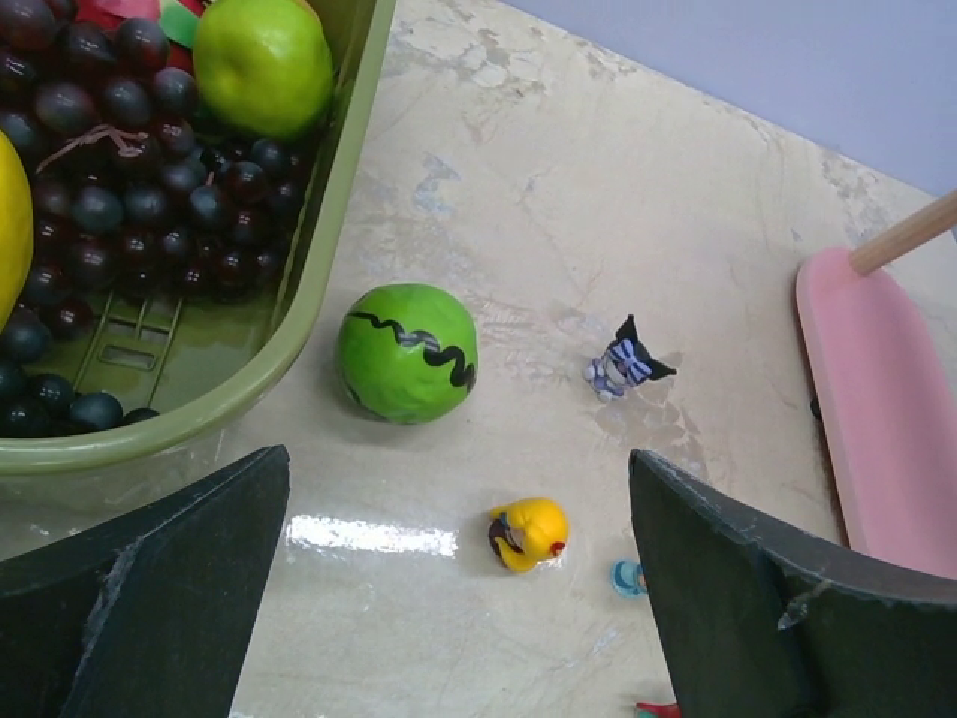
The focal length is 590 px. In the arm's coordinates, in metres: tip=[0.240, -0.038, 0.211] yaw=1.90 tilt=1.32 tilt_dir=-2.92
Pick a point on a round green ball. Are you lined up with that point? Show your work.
Round green ball: at (407, 344)
Where the gripper would land if it went straight down: (326, 560)
Gap right in the picture ≈ 0.017 m
Gap up in the picture ≈ 0.097 m
Picture right, in the arm's axes = (cos(yaw), sin(yaw)) = (cos(1.90), sin(1.90)) = (-0.323, 0.946)
Picture up, in the arm's axes = (-sin(yaw), cos(yaw)) = (-0.946, -0.323)
Move = gap right * picture right + gap up * picture up = 0.017 * (-0.323, 0.946) + 0.097 * (-0.946, -0.323) = (-0.097, -0.015) m
New position = tip + move = (0.240, -0.038) + (-0.097, -0.015) = (0.143, -0.053) m
Distance to move = sqrt((-0.097)^2 + (-0.015)^2) = 0.098 m
Lined up (within 0.02 m)? 0.098 >= 0.02, so no
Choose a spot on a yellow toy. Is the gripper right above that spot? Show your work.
Yellow toy: at (530, 527)
Where the gripper would land if it went straight down: (326, 560)
Gap right in the picture ≈ 0.098 m
Gap up in the picture ≈ 0.015 m
Picture right, in the arm's axes = (cos(yaw), sin(yaw)) = (cos(1.90), sin(1.90)) = (-0.323, 0.946)
Picture up, in the arm's axes = (-sin(yaw), cos(yaw)) = (-0.946, -0.323)
Move = gap right * picture right + gap up * picture up = 0.098 * (-0.323, 0.946) + 0.015 * (-0.946, -0.323) = (-0.046, 0.088) m
New position = tip + move = (0.240, -0.038) + (-0.046, 0.088) = (0.194, 0.050) m
Distance to move = sqrt((-0.046)^2 + 0.088^2) = 0.099 m
Lined up (within 0.02 m)? 0.099 >= 0.02, so no
